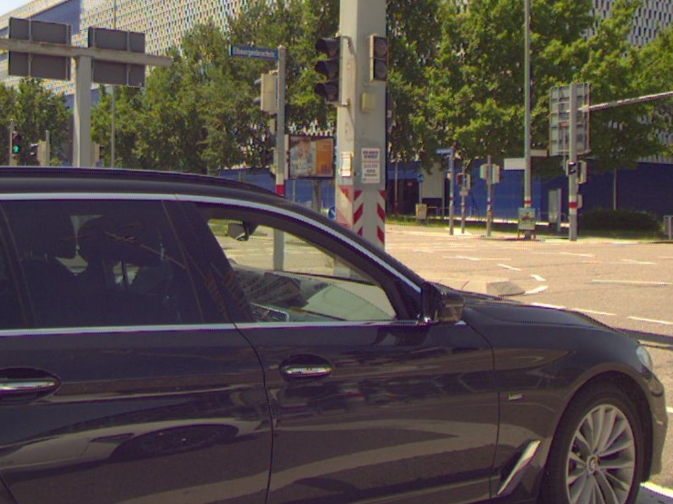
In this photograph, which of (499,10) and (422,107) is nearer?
(499,10)

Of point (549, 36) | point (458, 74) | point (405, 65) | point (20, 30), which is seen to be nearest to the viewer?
point (20, 30)

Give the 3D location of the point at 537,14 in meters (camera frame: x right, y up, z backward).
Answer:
(11.38, 13.36, -54.99)

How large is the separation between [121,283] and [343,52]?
26.7ft

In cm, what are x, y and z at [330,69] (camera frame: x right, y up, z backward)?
(-9, 222, -1142)

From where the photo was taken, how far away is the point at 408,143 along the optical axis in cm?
6543

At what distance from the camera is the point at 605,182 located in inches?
3050

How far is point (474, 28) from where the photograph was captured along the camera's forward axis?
53.8 m

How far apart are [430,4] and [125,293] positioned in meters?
60.3

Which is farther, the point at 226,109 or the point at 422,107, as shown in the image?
the point at 226,109

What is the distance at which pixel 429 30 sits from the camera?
63778 millimetres

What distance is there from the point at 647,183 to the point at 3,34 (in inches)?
2609

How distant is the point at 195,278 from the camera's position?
4.44 m

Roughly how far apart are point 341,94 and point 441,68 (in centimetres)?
4617

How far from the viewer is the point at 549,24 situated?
56.0 meters

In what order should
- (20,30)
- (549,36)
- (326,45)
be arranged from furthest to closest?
(549,36), (20,30), (326,45)

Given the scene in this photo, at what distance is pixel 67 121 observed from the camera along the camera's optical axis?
27.1 meters

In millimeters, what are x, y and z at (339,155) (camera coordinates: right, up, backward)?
(12, 1184, -11654)

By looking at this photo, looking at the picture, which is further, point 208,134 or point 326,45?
point 208,134

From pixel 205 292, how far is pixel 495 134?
168ft

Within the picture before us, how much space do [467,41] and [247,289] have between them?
52.0 m

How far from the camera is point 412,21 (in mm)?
62147

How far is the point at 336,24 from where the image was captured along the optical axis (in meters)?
11.6
